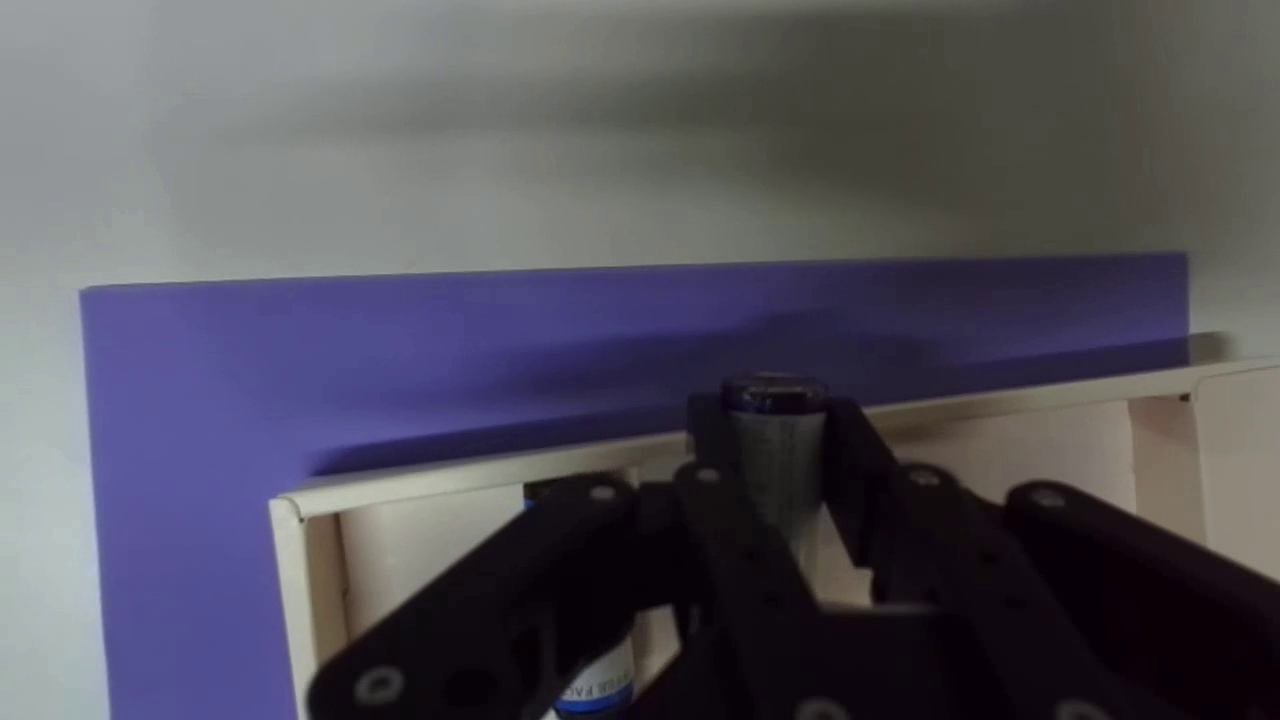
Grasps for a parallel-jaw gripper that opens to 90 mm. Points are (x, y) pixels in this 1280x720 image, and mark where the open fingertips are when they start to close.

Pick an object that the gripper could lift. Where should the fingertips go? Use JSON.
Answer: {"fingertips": [[428, 408], [490, 523]]}

